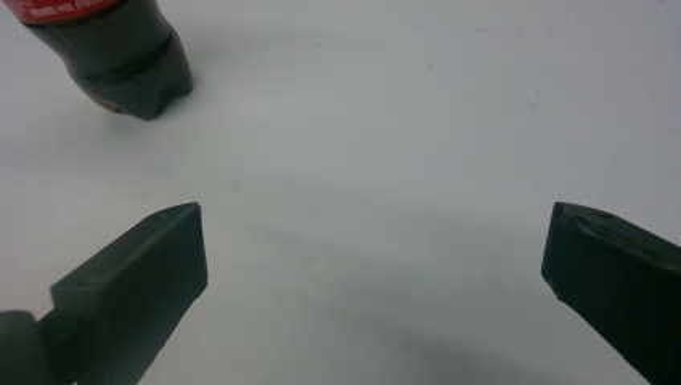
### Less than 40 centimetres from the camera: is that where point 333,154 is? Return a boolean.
True

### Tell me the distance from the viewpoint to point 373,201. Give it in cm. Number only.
16.5

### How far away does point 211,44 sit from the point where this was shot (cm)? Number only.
25.2

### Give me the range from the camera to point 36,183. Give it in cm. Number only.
19.2

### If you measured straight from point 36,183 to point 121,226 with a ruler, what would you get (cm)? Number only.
6.8

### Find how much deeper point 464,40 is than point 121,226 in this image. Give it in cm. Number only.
5.8

